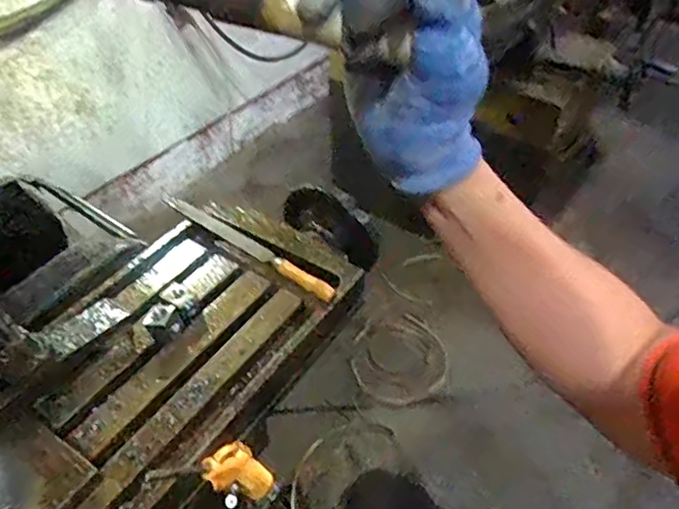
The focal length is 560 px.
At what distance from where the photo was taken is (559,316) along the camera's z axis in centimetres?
34.5

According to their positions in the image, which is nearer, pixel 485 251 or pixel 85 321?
pixel 485 251

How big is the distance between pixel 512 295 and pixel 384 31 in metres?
0.176

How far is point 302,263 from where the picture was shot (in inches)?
26.44

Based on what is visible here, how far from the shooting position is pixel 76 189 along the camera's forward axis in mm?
1790

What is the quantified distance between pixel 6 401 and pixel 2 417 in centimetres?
1.3

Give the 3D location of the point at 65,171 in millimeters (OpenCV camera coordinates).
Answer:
(-855, -260, 1742)

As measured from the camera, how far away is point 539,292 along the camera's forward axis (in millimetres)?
341

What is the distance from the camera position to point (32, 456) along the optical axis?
0.470m

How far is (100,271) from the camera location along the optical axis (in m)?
0.633

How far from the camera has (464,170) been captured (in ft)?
0.999

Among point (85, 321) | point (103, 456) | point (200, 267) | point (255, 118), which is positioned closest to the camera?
point (103, 456)

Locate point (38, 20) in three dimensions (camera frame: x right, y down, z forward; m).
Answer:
(-0.806, -0.626, 1.490)

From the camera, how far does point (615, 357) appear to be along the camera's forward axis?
1.126 ft

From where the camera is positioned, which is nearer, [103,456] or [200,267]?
[103,456]

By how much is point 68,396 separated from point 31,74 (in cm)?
135.9

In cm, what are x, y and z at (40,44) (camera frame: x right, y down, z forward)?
(-82.5, -58.0, 153.8)

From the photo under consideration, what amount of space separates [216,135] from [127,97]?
1.406 feet

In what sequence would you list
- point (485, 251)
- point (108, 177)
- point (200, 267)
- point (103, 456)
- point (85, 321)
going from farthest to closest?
point (108, 177) → point (200, 267) → point (85, 321) → point (103, 456) → point (485, 251)

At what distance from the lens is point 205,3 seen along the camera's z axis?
71.59 inches

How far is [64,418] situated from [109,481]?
0.254 ft

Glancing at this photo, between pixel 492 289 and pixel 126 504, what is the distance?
35.5cm

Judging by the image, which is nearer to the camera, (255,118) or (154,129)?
(154,129)
